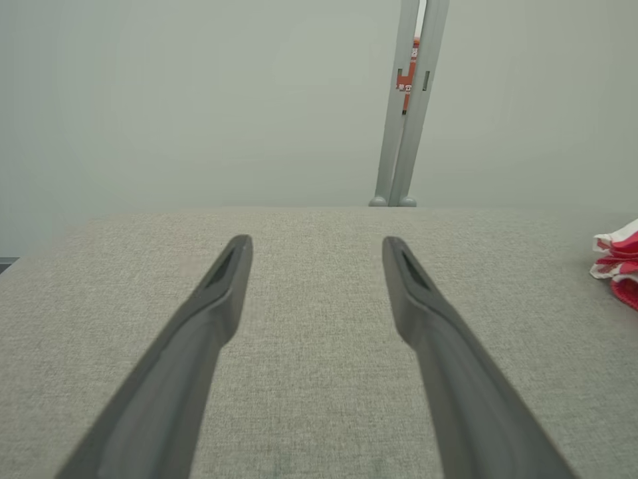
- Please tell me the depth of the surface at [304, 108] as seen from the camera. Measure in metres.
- Maybe 0.614 metres.
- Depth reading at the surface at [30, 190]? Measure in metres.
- 0.657 metres, roughly.
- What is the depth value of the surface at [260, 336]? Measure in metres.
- Its depth is about 0.229 metres.
